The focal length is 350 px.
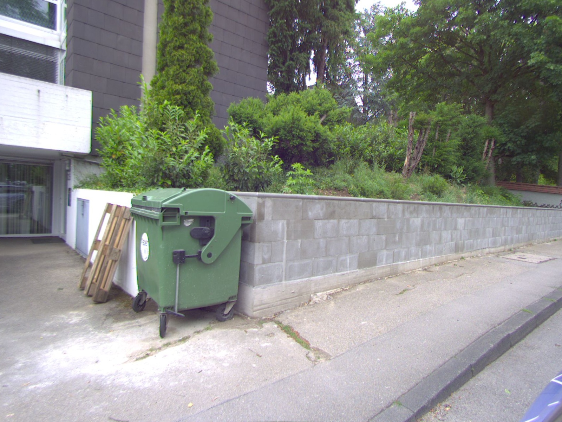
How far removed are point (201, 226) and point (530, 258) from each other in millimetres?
8331

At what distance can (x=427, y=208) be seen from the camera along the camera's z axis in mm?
6631

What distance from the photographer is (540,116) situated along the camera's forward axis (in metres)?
16.5

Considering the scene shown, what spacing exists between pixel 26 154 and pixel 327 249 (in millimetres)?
8581

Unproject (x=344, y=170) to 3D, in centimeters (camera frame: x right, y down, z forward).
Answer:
(162, -100, 883)

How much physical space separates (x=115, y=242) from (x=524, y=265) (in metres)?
7.85

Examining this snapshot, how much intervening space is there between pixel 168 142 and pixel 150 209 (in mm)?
1880

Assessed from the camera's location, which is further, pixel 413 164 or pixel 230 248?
pixel 413 164

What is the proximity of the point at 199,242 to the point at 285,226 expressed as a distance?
1184 mm

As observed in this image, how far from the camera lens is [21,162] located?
30.3ft

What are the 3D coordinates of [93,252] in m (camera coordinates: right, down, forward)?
(-2.65, 0.56, 4.95)

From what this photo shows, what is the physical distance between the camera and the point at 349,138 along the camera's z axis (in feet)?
36.7

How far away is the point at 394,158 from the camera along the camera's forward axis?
12.2 m

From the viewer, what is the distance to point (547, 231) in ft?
40.5

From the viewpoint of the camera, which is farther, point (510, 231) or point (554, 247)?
point (554, 247)

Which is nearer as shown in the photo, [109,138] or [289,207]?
[289,207]

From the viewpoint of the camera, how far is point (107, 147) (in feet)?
22.1

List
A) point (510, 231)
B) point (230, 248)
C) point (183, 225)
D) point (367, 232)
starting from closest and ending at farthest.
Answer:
point (183, 225) < point (230, 248) < point (367, 232) < point (510, 231)

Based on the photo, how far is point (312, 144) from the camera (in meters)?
7.34

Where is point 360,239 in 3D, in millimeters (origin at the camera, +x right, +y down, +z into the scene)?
(1222, 420, 5351)

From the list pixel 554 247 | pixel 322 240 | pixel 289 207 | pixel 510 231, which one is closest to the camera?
pixel 289 207

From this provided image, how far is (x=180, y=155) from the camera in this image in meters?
4.88

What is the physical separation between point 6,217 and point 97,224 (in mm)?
5038
